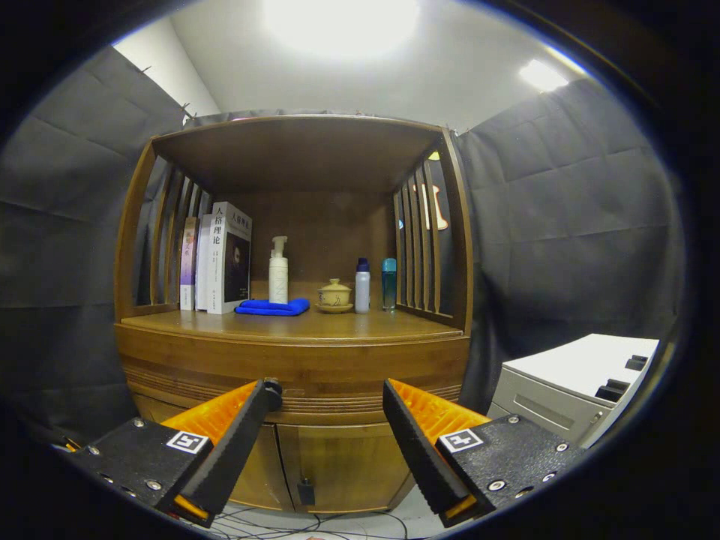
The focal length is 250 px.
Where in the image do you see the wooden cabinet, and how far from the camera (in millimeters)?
(295,375), 260 millimeters

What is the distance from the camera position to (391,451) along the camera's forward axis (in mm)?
269

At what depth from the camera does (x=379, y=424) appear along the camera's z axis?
0.881 ft

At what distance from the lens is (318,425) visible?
25.7cm

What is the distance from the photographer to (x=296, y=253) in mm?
629

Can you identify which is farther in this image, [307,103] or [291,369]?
[307,103]

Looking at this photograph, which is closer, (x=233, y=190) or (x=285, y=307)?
(x=285, y=307)

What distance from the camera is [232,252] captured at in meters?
0.468

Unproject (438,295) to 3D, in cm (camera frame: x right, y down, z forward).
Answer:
(13.8, 4.9, 41.3)

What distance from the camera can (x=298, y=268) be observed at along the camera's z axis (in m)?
0.628

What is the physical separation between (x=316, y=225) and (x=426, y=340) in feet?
1.536

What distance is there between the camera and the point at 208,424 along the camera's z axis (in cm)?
7.5

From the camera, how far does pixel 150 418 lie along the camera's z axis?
8.19 inches

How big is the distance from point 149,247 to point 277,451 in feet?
3.185

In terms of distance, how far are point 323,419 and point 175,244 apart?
0.471 meters

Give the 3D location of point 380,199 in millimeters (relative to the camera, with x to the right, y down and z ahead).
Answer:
(64, -233, 682)

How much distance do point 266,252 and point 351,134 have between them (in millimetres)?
405

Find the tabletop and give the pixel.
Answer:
(295, 324)

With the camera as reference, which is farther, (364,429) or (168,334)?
(364,429)
